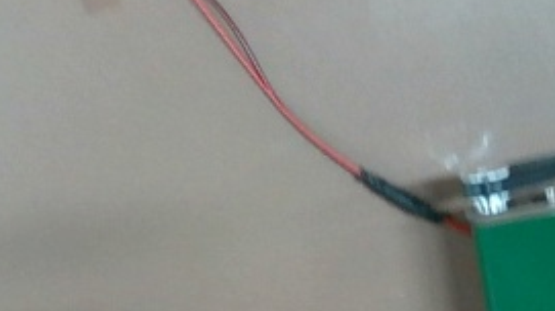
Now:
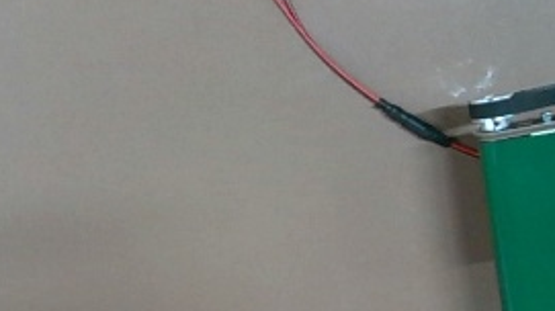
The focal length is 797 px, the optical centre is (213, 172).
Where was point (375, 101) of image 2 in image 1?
[355, 172]
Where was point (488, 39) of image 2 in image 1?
[483, 101]
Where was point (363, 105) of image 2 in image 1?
[342, 176]
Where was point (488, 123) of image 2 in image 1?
[482, 203]
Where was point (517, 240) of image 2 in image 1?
out of view
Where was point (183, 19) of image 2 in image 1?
[137, 83]
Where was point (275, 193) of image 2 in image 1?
[245, 276]
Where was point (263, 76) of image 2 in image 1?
[228, 145]
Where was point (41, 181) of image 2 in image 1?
out of view
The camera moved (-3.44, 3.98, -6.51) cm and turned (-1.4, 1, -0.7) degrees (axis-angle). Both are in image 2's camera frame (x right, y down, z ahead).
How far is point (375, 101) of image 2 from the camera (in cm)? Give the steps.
Same point in image 1: (355, 172)
Lens distortion: small
Corrected for the turn = (355, 172) rotated by (1.4, -1, 0.7) degrees = (341, 154)
Disparity in y = 154 - 101 = 53 px
Pixels from centre = 154 - 172 = -18 px
Depth = (focal length * move down - pixels from centre * move ahead) / disparity = (797 * 3.98 - (-18) * (-6.51)) / 53 = (3172.06 - 117.18) / 53 = 3054.88 / 53 = 57.6 cm
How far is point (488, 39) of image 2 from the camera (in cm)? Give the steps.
Same point in image 1: (483, 101)
Lens distortion: small
Corrected for the turn = (483, 101) rotated by (1.4, -1, 0.7) degrees = (469, 85)
Disparity in y = 85 - 39 = 46 px
Pixels from centre = 85 - 172 = -87 px
Depth = (focal length * move down - pixels from centre * move ahead) / disparity = (797 * 3.98 - (-87) * (-6.51)) / 46 = (3172.06 - 566.37) / 46 = 2605.69 / 46 = 56.6 cm
